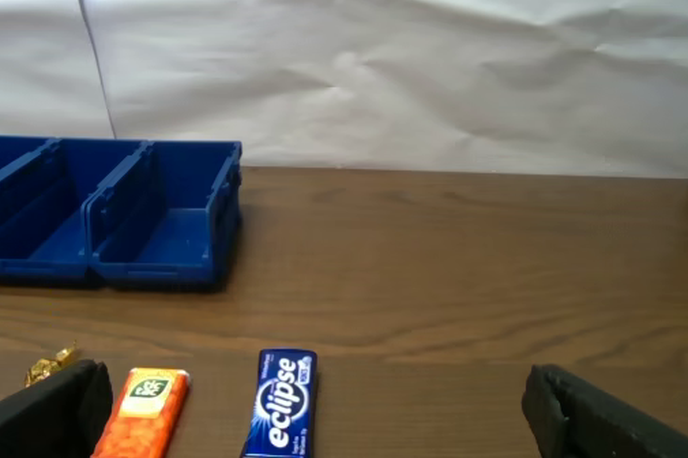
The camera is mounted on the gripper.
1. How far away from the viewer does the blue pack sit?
25.3 cm
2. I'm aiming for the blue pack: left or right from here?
left
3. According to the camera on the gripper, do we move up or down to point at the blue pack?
down
